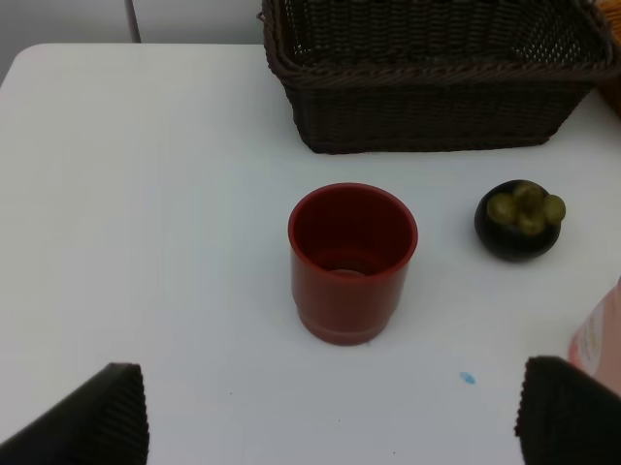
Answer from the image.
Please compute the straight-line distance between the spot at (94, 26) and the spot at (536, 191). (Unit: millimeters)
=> about 504 mm
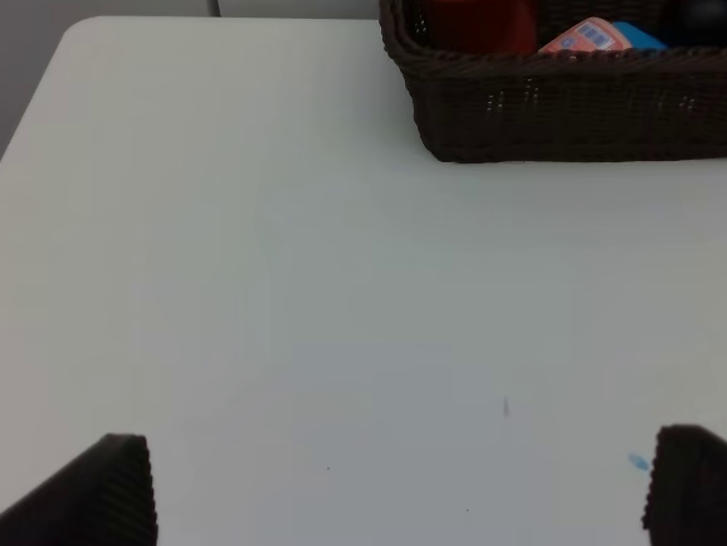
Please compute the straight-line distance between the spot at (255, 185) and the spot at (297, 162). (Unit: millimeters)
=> about 37 mm
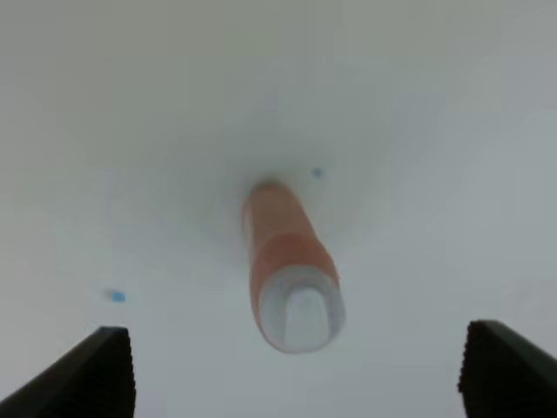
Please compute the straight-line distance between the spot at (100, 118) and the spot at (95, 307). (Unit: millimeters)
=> about 97 mm
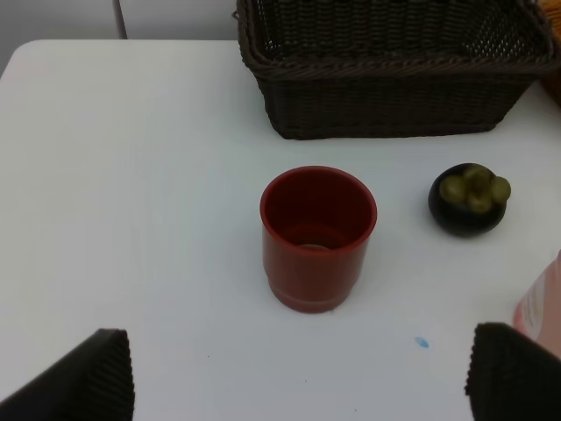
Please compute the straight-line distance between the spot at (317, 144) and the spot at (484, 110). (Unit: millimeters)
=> about 163 mm
